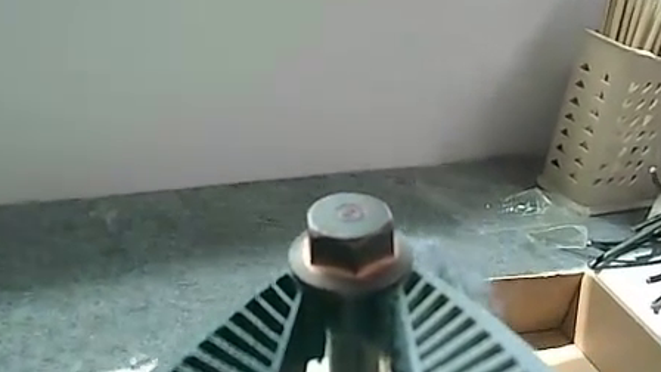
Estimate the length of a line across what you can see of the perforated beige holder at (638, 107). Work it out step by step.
Actual span ≈ 15.3 cm
Edge pixels: (604, 211), (658, 56)
Span in the image = sqrt((658 - 604)^2 + (211 - 56)^2) = 164 px
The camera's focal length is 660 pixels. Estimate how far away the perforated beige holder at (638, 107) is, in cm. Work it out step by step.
Distance from the camera = focal length * actual span / span in the image = 660 * 15.3 / 164 = 61.6 cm
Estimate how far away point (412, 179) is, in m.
0.62
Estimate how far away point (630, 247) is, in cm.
57.7
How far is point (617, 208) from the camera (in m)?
0.64
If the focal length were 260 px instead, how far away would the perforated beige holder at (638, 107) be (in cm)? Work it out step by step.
Distance from the camera = focal length * actual span / span in the image = 260 * 15.3 / 164 = 24.3 cm
